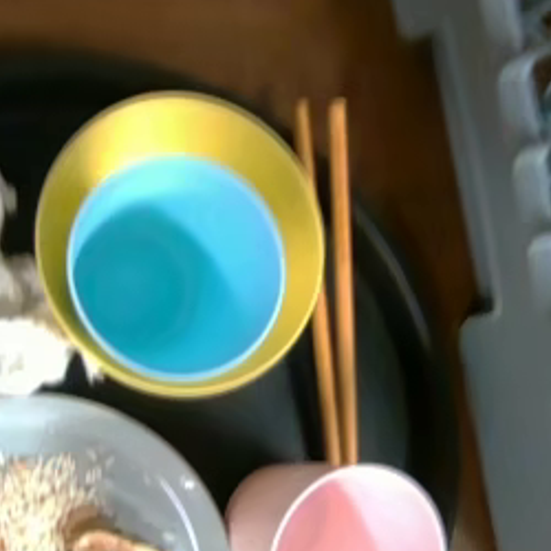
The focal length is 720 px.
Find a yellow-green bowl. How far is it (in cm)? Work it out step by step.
Pixel: (168, 122)
Edges: (36, 245), (322, 245)
Size in pixels = 322 - 36 = 286 px
True size ≈ 11.5 cm
Depth = focal length * true size / size in pixels = 720 * 11.5 / 286 = 29.0 cm
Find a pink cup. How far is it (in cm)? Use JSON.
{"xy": [336, 527], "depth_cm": 31.4}
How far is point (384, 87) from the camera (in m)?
0.374
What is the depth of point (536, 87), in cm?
32.7
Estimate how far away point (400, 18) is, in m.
0.377
